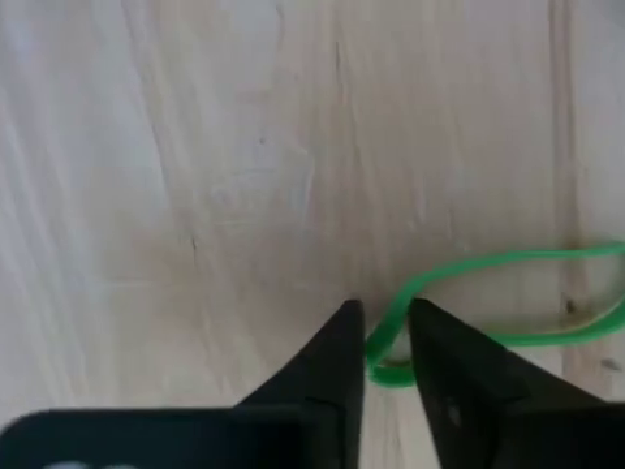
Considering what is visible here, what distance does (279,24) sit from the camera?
0.089 metres

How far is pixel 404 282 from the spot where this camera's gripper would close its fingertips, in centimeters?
1.3

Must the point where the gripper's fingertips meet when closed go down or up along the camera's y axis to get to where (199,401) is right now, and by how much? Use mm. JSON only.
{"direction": "down", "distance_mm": 23}

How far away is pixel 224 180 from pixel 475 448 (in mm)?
72

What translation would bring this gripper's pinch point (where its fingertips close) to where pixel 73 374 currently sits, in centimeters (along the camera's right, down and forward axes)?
(-7.8, 1.5, 0.1)

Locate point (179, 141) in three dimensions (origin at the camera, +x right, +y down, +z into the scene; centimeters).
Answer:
(-2.9, -2.0, 9.5)

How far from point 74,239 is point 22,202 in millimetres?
14

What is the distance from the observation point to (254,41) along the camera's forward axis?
0.090 m

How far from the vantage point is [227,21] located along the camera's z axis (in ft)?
0.294

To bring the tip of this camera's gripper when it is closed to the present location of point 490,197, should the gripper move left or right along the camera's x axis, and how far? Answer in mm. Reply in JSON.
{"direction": "right", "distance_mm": 22}

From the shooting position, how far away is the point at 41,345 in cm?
10.8

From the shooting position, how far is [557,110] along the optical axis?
0.089 m

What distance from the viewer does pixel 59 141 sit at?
97mm

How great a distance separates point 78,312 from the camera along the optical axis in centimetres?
10.6

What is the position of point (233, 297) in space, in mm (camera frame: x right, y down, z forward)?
(-19, 15, 103)

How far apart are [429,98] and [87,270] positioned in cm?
8.8

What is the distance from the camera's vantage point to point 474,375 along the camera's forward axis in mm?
64

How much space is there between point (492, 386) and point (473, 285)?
41 mm

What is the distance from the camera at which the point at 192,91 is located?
0.093 meters

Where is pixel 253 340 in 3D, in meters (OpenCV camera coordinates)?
(-0.014, 0.026, 0.105)

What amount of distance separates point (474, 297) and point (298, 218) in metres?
0.047

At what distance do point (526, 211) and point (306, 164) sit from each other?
5.2cm
